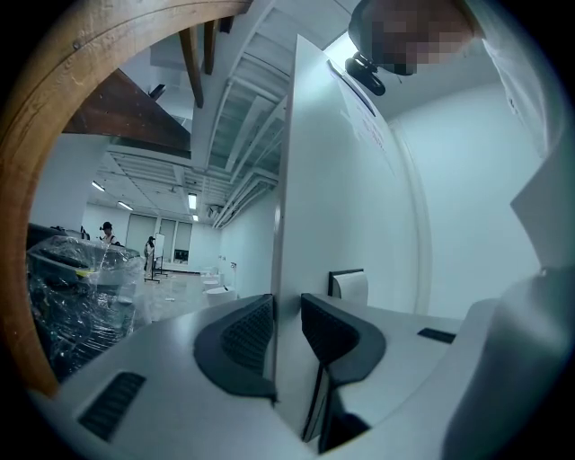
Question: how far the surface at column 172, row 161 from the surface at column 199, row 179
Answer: I get 86.8 centimeters.

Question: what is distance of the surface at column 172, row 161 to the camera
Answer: I'd say 152.1 centimeters.

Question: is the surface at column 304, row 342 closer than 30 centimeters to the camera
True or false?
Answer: True.

